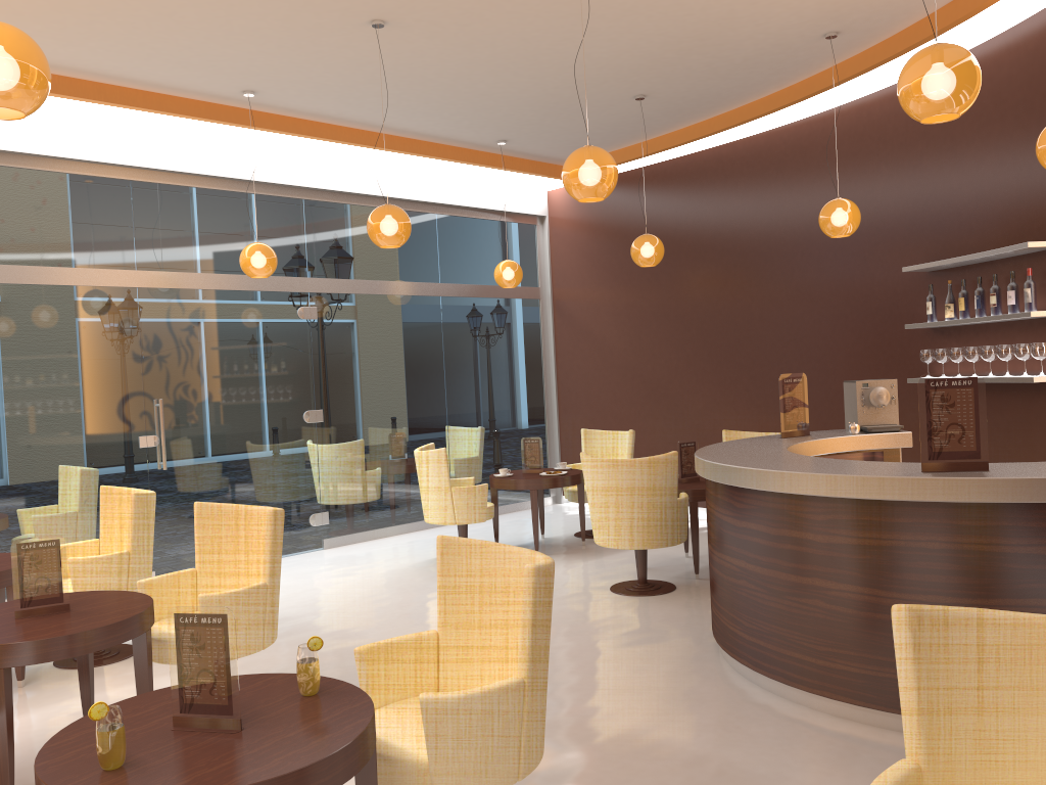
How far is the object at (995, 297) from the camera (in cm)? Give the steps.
Edge pixels: (994, 273), (997, 315)
True size: about 29.5 cm
Size in the image = sqrt((997 - 994)^2 + (315 - 273)^2) = 42 px
Focal length: about 910 px
Depth = focal length * true size / size in the image = 910 * 29.5 / 42 = 639.2 cm
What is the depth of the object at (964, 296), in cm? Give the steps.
Edge pixels: (962, 279), (964, 319)
True size: about 29.6 cm
Size in the image = sqrt((964 - 962)^2 + (319 - 279)^2) = 40 px
Depth = focal length * true size / size in the image = 910 * 29.6 / 40 = 673.4 cm
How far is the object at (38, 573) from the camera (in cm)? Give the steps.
Edge pixels: (42, 539), (41, 614)
True size: about 32.2 cm
Size in the image = sqrt((42 - 41)^2 + (614 - 539)^2) = 75 px
Depth = focal length * true size / size in the image = 910 * 32.2 / 75 = 390.7 cm
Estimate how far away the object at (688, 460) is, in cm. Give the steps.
Edge pixels: (686, 441), (690, 479)
True size: about 30.1 cm
Size in the image = sqrt((690 - 686)^2 + (479 - 441)^2) = 38 px
Depth = focal length * true size / size in the image = 910 * 30.1 / 38 = 720.8 cm
